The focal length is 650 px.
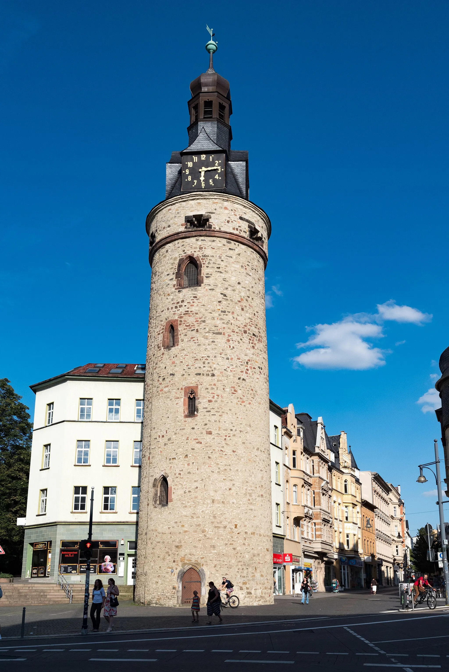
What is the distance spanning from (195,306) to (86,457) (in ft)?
41.9

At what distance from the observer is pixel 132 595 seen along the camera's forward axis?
31.1 meters

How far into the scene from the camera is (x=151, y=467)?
26641 mm

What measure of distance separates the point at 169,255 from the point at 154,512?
1132 cm

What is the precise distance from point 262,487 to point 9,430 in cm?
2257

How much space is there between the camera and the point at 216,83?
34.2 metres

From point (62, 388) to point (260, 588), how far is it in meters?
17.1

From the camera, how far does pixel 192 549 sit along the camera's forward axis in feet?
80.8

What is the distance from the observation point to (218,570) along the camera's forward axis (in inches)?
961

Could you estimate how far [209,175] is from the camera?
3064 cm

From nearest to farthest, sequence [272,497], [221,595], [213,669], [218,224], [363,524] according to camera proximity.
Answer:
[213,669], [221,595], [218,224], [272,497], [363,524]

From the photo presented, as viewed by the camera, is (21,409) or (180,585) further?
(21,409)

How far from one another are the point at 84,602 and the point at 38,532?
17621 mm

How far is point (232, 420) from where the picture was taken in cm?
2636

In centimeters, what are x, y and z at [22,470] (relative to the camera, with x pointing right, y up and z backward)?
(-1270, -843, -4062)

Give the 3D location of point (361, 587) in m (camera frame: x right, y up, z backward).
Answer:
(13.91, -25.56, -65.62)

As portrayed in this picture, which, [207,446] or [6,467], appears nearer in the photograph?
[207,446]

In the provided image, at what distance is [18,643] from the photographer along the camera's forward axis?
15125mm

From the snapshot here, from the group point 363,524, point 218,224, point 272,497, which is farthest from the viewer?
point 363,524

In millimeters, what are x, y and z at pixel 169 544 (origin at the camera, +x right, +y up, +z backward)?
(-2130, -8077, -25000)

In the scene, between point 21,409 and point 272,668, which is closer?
point 272,668

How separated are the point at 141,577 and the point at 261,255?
15.2 meters

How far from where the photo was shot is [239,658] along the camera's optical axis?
11.8m
